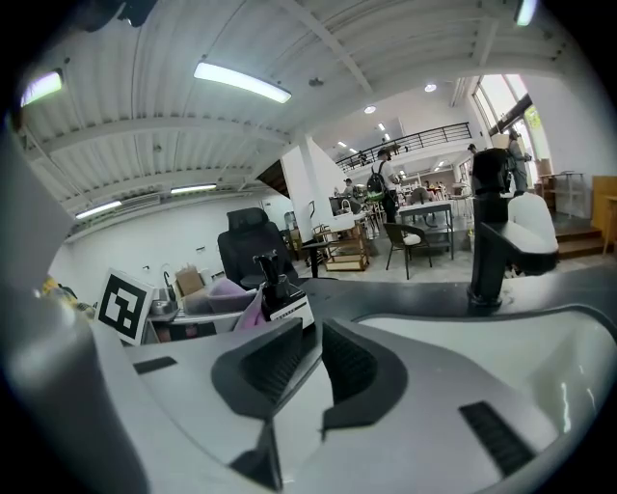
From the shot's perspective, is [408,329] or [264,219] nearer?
[408,329]

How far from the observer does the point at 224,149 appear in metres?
2.481

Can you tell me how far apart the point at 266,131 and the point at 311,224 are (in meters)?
2.341

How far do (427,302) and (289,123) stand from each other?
3423 mm

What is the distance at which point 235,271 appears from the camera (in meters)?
0.893

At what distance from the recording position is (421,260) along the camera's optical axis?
1.738 m

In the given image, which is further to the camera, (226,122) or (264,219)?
(226,122)

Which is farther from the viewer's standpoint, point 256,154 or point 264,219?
point 256,154

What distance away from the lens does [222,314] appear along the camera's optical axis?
160mm

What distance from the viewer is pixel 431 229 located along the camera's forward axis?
5.873 feet

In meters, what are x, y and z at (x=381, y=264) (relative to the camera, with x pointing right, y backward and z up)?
(1.047, -2.070, -0.260)

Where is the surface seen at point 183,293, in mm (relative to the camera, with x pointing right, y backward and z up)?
(-3527, -3145, -1271)

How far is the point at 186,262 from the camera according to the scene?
11.966 ft

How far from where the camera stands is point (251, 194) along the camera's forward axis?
5322 millimetres

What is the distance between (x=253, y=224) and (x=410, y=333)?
1.157 meters

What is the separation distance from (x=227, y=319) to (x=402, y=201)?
233.9 cm

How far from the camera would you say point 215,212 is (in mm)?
4366

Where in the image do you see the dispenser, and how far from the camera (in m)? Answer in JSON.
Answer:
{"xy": [278, 292], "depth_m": 0.192}
